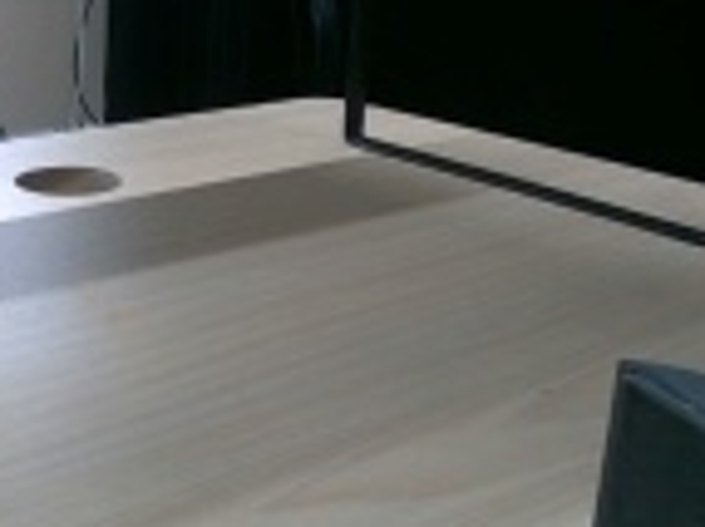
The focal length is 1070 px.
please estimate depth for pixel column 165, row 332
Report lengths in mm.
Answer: 299 millimeters
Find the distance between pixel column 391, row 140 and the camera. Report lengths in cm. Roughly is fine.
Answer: 54 centimeters
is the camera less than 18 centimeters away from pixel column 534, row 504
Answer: no
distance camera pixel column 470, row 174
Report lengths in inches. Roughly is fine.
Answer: 19 inches
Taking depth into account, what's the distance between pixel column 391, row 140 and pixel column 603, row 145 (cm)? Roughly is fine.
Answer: 21 centimeters
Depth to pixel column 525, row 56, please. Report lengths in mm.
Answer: 721 millimeters
